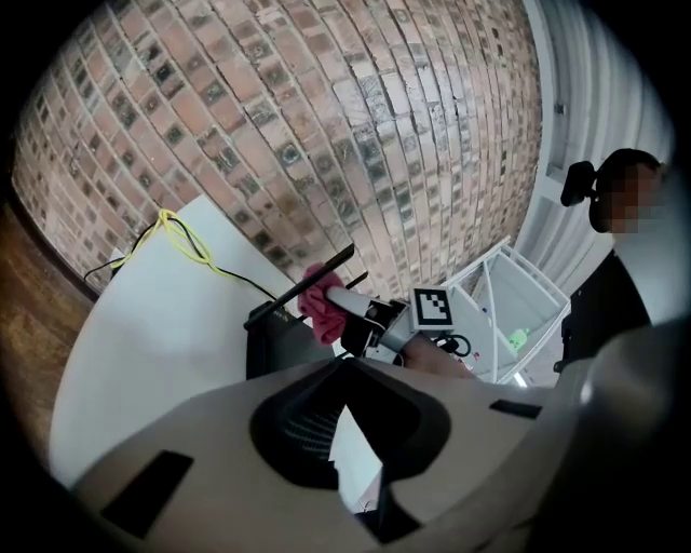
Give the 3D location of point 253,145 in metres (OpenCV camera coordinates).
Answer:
(-0.199, -0.284, 0.275)

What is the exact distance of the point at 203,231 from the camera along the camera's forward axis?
25.5 centimetres

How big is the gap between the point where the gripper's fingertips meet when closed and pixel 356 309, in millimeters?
118

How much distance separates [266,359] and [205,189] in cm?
39.6

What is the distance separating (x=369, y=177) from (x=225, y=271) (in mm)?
422

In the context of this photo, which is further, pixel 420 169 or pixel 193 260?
pixel 420 169

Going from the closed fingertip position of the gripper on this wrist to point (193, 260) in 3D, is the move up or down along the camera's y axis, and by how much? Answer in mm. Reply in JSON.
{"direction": "up", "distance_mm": 76}

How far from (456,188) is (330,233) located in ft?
1.723

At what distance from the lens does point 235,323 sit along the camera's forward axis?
0.235 m

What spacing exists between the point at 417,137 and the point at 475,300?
162.5 centimetres

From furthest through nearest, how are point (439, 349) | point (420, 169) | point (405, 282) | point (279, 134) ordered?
point (405, 282)
point (420, 169)
point (279, 134)
point (439, 349)

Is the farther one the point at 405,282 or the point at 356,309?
the point at 405,282

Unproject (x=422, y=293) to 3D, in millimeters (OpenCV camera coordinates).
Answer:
(110, 26, 214)

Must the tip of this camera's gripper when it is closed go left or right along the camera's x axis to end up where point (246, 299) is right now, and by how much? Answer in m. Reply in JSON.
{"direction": "left", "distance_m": 0.199}

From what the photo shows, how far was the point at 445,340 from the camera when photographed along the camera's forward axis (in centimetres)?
22.2

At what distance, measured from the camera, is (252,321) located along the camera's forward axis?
0.228 m

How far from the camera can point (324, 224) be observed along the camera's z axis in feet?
1.522

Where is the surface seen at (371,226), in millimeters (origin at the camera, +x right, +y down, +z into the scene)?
(92, -160, 523)

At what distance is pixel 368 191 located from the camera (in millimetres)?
440

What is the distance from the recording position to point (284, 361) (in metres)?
0.231

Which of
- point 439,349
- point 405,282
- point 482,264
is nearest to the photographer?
point 439,349

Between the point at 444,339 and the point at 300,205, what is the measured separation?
434 mm

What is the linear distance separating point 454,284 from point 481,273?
1.858 feet

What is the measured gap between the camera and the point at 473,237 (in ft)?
2.529

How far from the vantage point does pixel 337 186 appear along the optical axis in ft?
1.321

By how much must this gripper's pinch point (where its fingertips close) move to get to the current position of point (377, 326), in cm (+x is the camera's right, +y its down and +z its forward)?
(3.9, 2.1, 11.3)

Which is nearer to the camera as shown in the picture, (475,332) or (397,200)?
(397,200)
